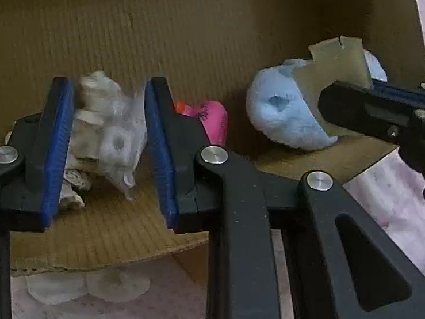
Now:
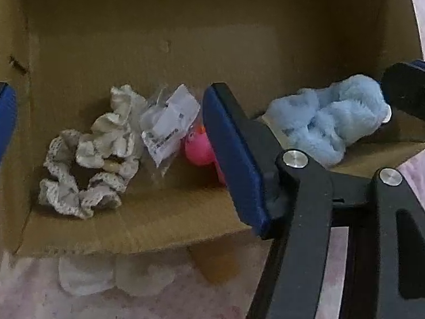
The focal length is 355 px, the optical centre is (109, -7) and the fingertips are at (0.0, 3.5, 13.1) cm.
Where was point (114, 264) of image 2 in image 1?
[82, 272]
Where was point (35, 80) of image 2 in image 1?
out of view
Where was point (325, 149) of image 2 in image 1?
[314, 129]
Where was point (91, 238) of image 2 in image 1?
[43, 253]
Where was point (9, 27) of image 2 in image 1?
out of view
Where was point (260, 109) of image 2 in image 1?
[238, 84]
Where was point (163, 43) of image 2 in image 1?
[123, 16]
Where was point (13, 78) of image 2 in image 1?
out of view
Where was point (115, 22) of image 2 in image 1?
out of view
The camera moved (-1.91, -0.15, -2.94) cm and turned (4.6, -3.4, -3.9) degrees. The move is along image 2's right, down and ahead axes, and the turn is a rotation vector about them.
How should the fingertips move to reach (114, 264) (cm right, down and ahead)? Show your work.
Match in image 1: (82, 272)
Lens distortion: large, but it has little effect on this depth
With the camera's turn undone = (82, 272) rotated by (-4.6, 3.4, 3.9) degrees = (81, 318)
Parallax in y = 318 − 264 = 54 px
Pixels from centre = 318 − (-7) = 325 px
Depth = (focal length × move down − pixels from centre × move ahead) / parallax = (355 × (-0.15) − 325 × (-2.94)) / 54 = (-53.25 − (-955.5)) / 54 = 902.25 / 54 = 16.7 cm
Right of the camera ≈ 0.3 cm
Down from the camera ≈ 16.1 cm
From the fingertips = (right, down, depth) − fingertips = (0.3, 16.1, 16.7) − (0.0, 3.5, 13.1) = (0.3, 12.6, 3.6) cm
Is that point where the fingertips would close? no
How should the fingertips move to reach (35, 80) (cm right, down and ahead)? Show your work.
Match in image 1: out of view, so can't triangulate
Estimated depth ≈ 24.5 cm
Right of the camera ≈ -5.3 cm
Down from the camera ≈ 6.2 cm
From the fingertips = (right, down, depth) − fingertips = (-5.3, 6.2, 24.5) − (0.0, 3.5, 13.1) = (-5.3, 2.7, 11.4) cm
Is that point where the fingertips would close? no
